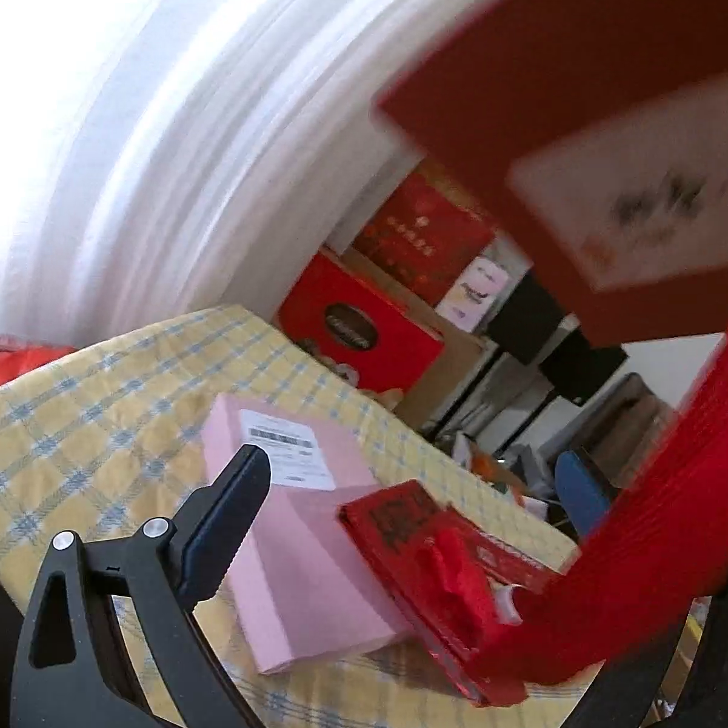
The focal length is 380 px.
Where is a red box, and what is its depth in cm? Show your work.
Pixel: (424, 234)
Edges: (387, 200), (465, 267)
Span in pixels = √((465 − 387)² + (267 − 200)²) = 103 px
Real span ≈ 21.7 cm
Depth = focal length × real span / span in pixels = 380 × 21.7 / 103 = 80.1 cm
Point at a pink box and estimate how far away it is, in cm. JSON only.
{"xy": [310, 599], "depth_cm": 13.8}
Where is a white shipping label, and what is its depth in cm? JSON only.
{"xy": [289, 442], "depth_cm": 22.6}
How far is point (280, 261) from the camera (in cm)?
52.4
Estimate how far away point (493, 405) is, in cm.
122.5
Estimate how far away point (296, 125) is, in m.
0.34
